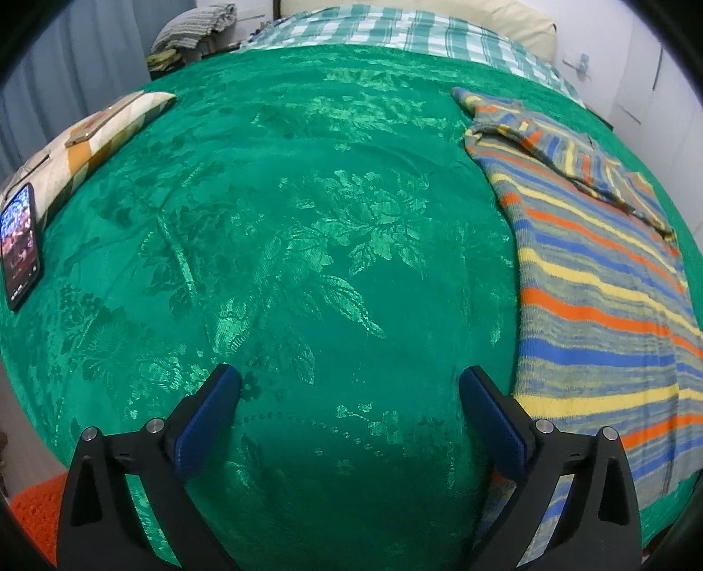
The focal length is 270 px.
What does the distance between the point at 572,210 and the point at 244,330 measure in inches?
10.27

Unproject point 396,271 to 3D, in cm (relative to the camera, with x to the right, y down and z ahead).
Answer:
(2.5, -0.8, 13.7)

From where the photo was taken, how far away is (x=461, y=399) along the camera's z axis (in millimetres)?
104

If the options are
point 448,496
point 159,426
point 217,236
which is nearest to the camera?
point 159,426

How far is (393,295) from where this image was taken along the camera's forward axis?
130mm

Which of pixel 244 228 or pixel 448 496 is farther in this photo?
pixel 244 228

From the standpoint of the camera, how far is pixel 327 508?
80mm

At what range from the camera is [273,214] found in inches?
6.17

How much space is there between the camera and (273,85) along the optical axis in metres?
0.307

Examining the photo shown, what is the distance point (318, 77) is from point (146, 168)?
0.921ft

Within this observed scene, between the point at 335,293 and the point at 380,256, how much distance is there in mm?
33

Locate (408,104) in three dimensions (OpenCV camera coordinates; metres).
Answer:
(0.073, -0.219, 0.264)

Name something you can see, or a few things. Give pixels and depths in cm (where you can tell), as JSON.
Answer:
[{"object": "striped knit garment", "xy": [602, 281]}, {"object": "green bedspread", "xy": [308, 220], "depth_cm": 15.4}, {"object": "phone", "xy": [20, 246]}, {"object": "patterned cushion", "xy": [92, 132]}]

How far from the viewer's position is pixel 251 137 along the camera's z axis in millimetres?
215

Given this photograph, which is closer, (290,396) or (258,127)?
(290,396)

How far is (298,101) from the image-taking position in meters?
0.261

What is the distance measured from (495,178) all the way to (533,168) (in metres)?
0.073

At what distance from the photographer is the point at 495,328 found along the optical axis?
121 millimetres
